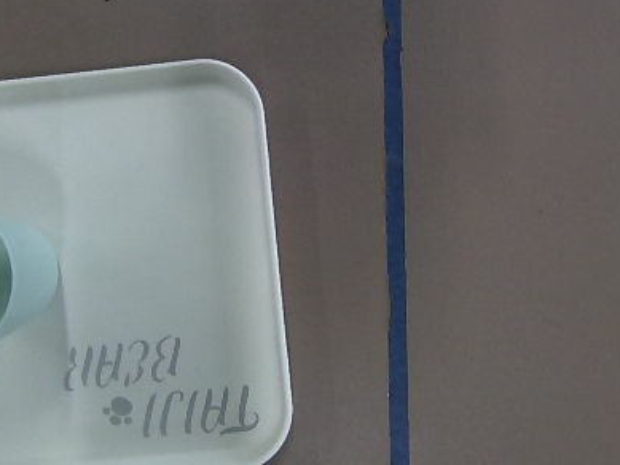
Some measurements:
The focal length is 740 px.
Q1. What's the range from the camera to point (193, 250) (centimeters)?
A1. Approximately 40.5 cm.

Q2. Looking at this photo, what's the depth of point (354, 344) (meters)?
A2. Its depth is about 0.404 m.

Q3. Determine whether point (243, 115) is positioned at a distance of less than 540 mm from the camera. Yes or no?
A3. Yes

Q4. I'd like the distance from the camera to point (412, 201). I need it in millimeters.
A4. It's 404 mm away.

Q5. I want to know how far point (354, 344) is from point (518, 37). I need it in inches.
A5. approx 7.5 in

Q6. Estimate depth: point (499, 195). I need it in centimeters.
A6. 40.3 cm.

